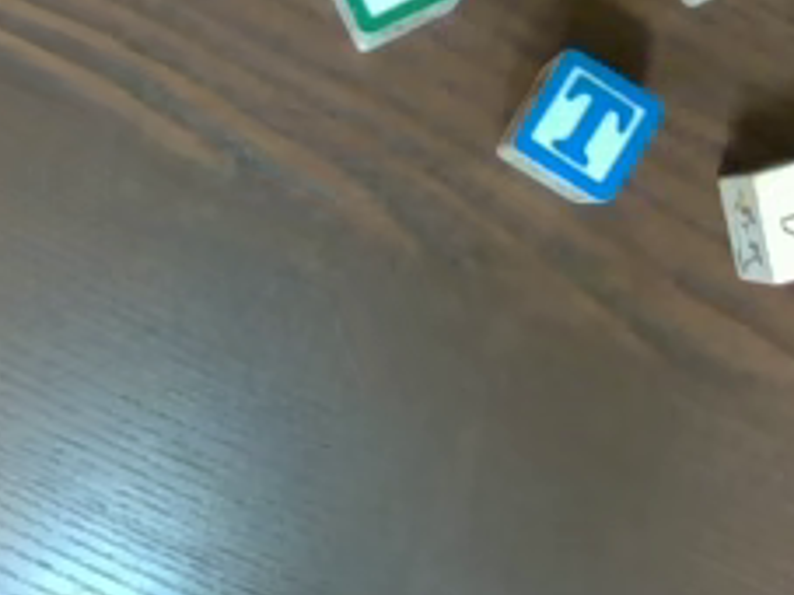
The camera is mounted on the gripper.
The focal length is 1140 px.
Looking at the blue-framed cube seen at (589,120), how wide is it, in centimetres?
About 3.3 cm.
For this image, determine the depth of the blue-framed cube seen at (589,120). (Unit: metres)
About 0.294 m.
